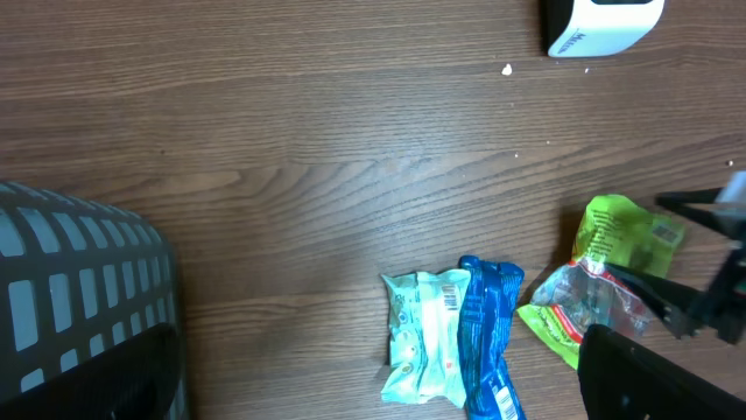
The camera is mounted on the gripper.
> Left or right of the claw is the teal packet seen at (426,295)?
Right.
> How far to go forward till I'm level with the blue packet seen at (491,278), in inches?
About 8.9 in along the axis.
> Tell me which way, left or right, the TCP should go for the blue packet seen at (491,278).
Confirmed: right.
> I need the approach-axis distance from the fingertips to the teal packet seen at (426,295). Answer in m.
It's 0.206 m.
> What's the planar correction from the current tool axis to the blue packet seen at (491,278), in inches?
Move the gripper 4.4 in right and 5.7 in down.
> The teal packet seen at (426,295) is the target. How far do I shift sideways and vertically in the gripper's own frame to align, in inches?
The sideways and vertical offset from the gripper's axis to the teal packet seen at (426,295) is 1.9 in right and 5.9 in down.
